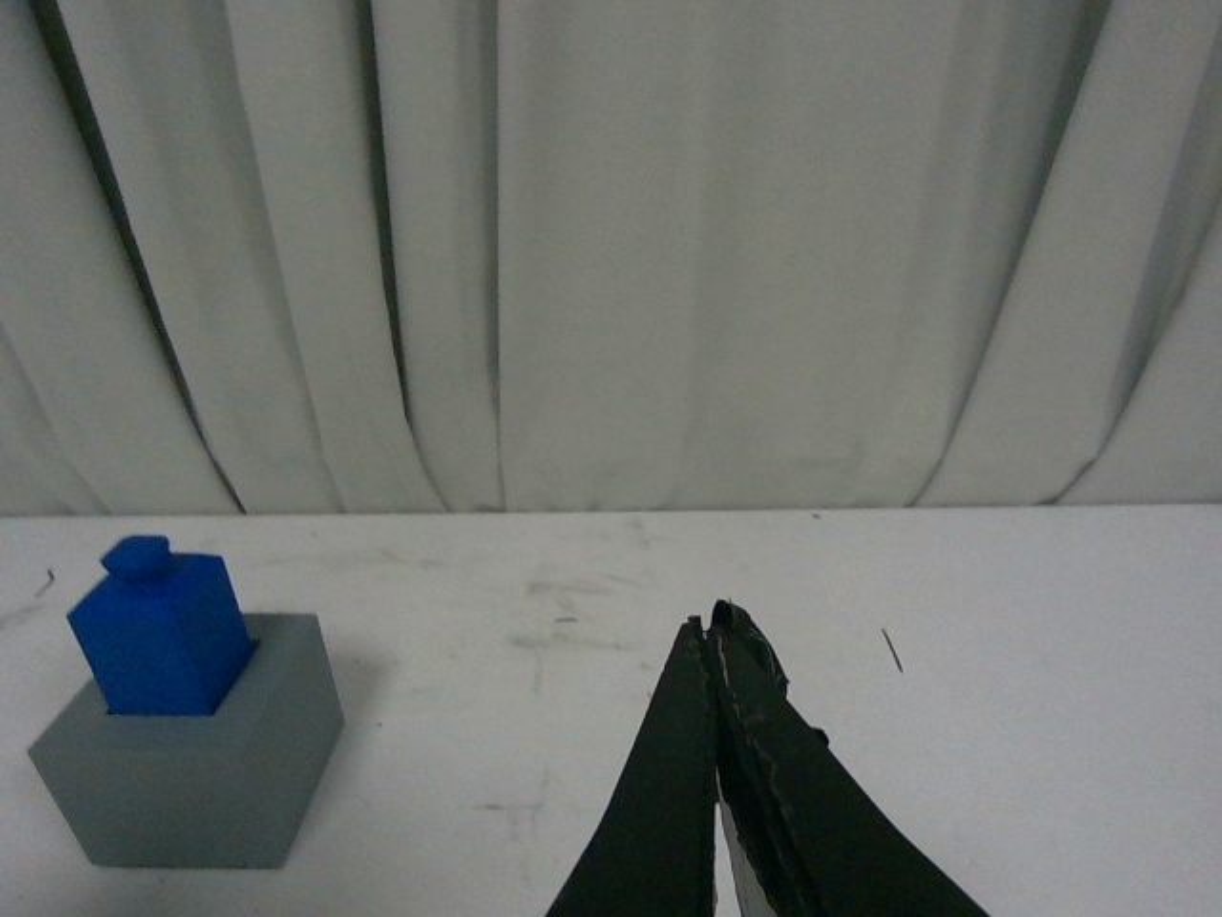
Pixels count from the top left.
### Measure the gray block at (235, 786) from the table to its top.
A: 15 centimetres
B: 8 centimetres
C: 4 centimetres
B

